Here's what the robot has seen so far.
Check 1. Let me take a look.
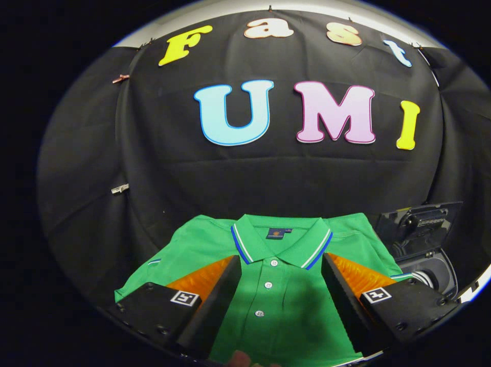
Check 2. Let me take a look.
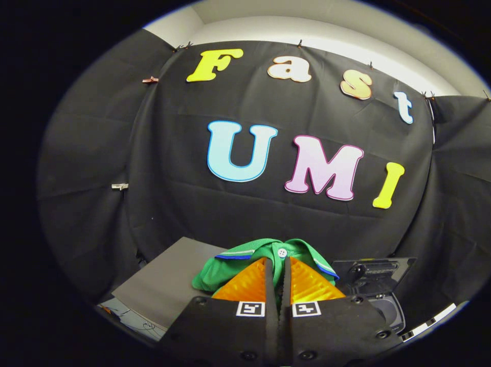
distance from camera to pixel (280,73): 25.1 in.
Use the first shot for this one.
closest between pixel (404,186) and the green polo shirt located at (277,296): The green polo shirt located at (277,296).
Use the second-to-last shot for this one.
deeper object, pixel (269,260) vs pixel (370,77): Pixel (370,77).
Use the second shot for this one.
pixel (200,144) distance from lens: 29.9 in.
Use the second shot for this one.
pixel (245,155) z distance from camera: 29.2 in.
